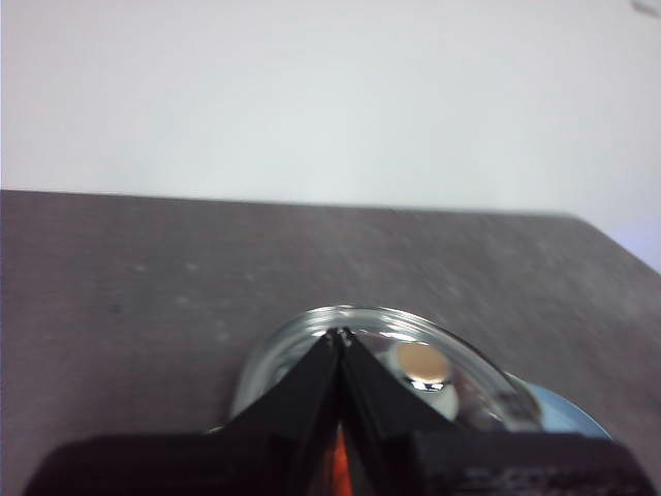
In the photo, does the knob @ (422, 362) appear to the left of the hand? True or false?
False
How far is the knob @ (422, 362) from the tool's pointing line, up or down, in the wrist camera image (cm)? Reply in plain English.
Jog 11.0 centimetres down.
Tell me how much farther the gripper must advance to line up with the knob @ (422, 362). Report lengths in cm. Reply in plain English.
15.3 centimetres from the fingertips.
